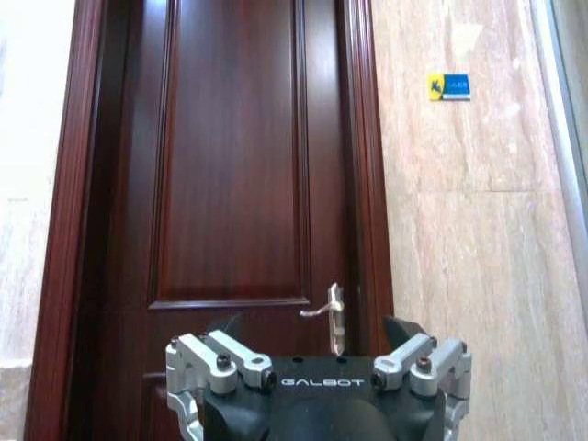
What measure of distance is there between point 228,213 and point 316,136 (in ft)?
1.058

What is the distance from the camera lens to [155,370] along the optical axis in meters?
0.780

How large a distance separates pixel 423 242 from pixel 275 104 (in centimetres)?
54.1

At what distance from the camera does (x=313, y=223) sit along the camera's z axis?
87.5cm

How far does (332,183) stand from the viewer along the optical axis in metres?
0.897

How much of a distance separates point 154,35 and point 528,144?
116.9cm

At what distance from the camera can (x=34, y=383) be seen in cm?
64.8

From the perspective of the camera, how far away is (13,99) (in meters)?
0.779

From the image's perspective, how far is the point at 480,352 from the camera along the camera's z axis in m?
0.735

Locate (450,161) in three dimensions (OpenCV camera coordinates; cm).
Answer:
(42.0, -12.7, 82.2)

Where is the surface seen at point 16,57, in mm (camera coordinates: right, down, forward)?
(-768, -335, 801)

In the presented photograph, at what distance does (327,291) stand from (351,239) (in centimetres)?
13.0

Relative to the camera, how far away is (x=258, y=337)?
0.812m

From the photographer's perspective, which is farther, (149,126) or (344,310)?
(149,126)

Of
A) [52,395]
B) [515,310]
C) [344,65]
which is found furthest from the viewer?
[344,65]

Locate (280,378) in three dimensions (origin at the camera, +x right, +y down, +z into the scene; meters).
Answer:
(-0.008, 0.053, 0.134)

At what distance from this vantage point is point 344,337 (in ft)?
2.680

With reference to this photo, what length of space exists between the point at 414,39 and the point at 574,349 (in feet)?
2.460

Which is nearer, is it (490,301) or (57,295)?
(57,295)

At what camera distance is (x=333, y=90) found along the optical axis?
952 mm

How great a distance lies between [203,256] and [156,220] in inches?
6.32

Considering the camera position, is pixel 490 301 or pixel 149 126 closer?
pixel 490 301

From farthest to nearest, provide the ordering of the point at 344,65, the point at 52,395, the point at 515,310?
1. the point at 344,65
2. the point at 515,310
3. the point at 52,395
